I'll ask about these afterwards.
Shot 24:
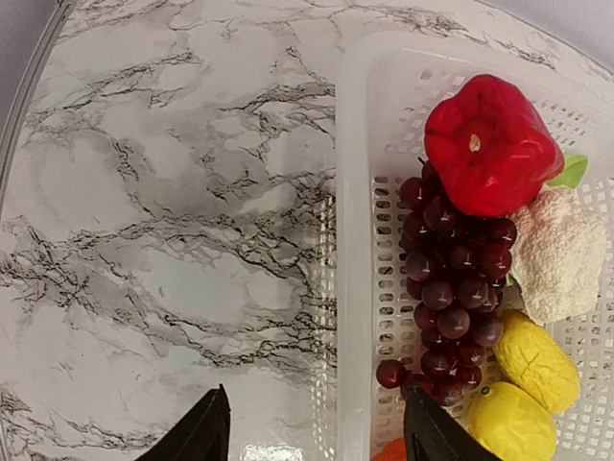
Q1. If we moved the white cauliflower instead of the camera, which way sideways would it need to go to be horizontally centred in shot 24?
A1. Left

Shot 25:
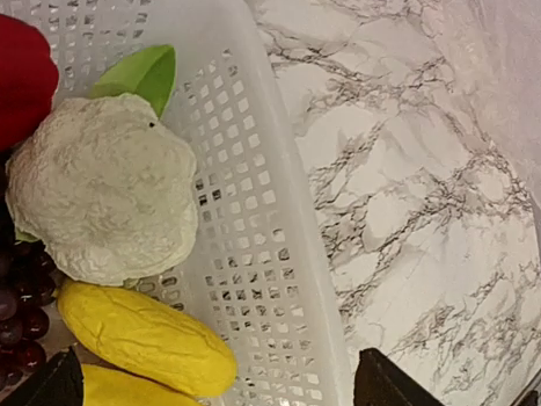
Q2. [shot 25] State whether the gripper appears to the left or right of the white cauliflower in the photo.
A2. Right

